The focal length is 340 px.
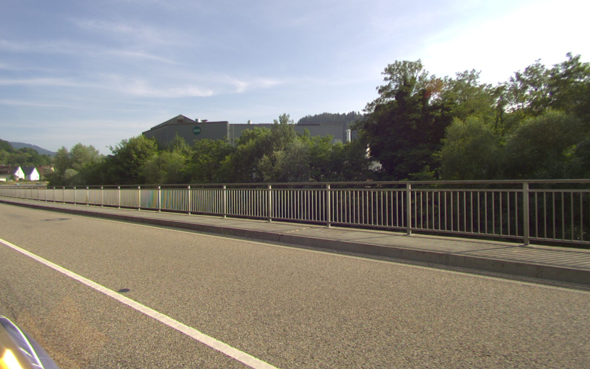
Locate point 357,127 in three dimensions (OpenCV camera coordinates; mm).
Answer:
(7386, -6659, 40052)

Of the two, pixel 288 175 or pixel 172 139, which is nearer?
pixel 288 175

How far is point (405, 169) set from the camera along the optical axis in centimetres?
3575

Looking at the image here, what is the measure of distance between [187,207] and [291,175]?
2579 cm

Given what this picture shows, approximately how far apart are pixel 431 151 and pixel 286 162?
1558 cm

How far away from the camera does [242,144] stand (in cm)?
5479

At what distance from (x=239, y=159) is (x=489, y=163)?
30.8 metres

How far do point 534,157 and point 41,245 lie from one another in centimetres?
2918

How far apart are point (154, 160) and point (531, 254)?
58182 mm

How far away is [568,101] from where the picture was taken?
3016 cm

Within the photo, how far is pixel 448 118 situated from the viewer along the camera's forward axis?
34.9 metres

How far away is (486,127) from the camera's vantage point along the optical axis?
93.2 feet

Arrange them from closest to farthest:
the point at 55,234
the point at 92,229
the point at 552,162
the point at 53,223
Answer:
the point at 55,234 < the point at 92,229 < the point at 53,223 < the point at 552,162

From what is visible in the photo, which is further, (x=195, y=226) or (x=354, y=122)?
(x=354, y=122)

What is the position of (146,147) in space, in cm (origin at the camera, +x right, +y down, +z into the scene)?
(-3372, -817, 7657)

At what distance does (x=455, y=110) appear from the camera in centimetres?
3699

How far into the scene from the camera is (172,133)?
78.8 meters

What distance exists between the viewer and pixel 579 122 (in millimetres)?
24097

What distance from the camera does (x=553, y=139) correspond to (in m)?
23.9

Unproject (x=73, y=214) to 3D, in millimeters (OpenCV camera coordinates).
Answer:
(-11193, 1487, 17172)

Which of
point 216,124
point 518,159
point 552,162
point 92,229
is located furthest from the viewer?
point 216,124

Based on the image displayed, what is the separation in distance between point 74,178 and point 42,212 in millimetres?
68332

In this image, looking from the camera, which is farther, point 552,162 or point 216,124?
point 216,124
